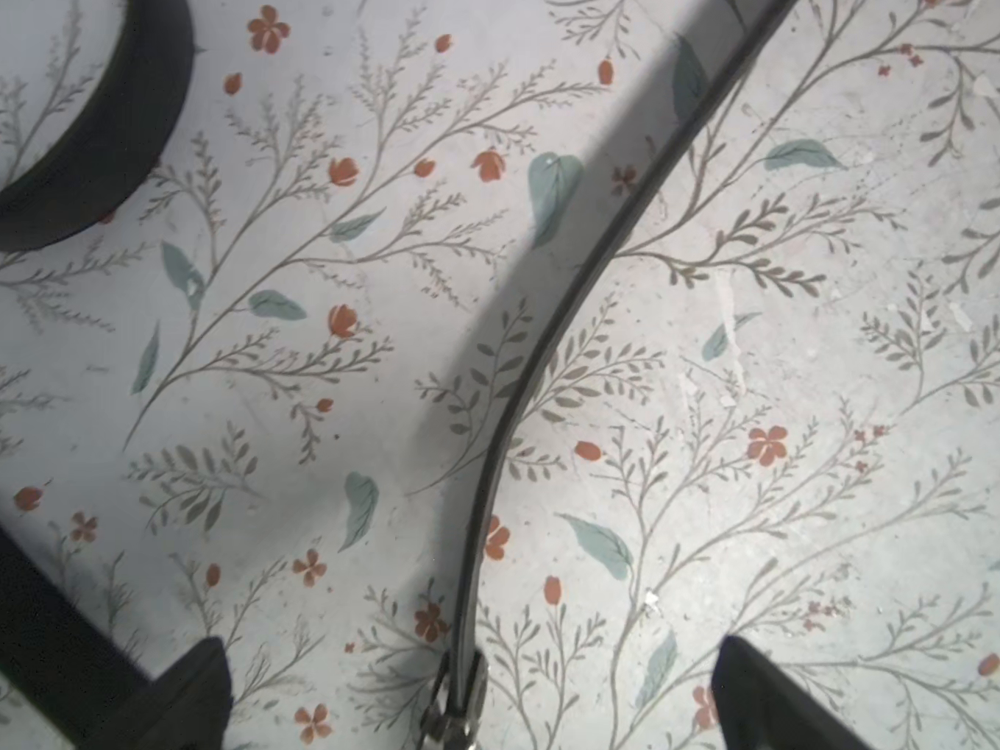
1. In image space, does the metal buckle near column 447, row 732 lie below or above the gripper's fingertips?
Below.
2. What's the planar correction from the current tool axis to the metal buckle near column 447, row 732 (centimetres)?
0.7 left and 8.3 down
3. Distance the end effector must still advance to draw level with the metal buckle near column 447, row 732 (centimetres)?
3.5
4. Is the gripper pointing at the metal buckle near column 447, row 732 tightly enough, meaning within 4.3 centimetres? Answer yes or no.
No.
